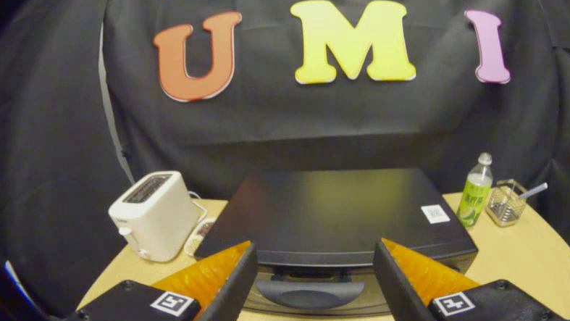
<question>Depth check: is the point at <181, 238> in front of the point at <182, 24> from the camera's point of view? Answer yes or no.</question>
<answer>Yes</answer>
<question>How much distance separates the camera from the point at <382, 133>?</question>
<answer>0.618 m</answer>
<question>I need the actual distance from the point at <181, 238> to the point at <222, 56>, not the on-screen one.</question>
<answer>0.574 m</answer>
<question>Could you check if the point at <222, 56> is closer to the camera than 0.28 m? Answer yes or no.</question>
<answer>No</answer>
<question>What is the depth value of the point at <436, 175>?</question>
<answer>0.635 m</answer>
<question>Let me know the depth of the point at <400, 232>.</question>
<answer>0.217 m</answer>
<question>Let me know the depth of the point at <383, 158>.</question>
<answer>0.645 m</answer>
